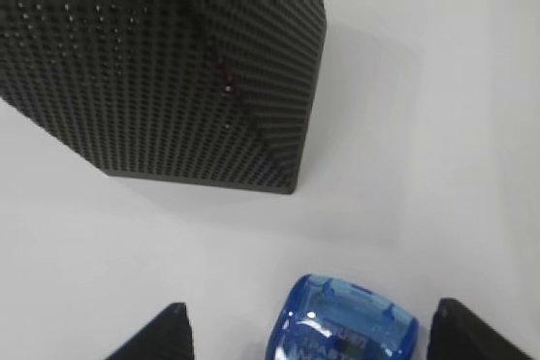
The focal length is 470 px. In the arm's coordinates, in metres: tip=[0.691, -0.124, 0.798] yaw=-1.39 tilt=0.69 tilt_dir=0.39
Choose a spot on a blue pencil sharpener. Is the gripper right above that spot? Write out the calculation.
Blue pencil sharpener: pixel (339, 358)
Where the gripper would land: (312, 315)
Offset right in the picture: about 0.007 m
Offset up in the picture: about -0.010 m
Picture right, in the arm's axes = (cos(yaw), sin(yaw)) = (cos(-1.39), sin(-1.39)) = (0.180, -0.984)
Picture up, in the arm's axes = (-sin(yaw), cos(yaw)) = (0.984, 0.180)
Move = offset right * picture right + offset up * picture up = 0.007 * (0.180, -0.984) + (-0.010) * (0.984, 0.180) = (-0.009, -0.009) m
Target = tip + move = (0.691, -0.124) + (-0.009, -0.009) = (0.682, -0.133) m
Length of the move = sqrt((-0.009)^2 + (-0.009)^2) = 0.013 m
Lined up (within 0.02 m)? 0.013 < 0.02, so yes
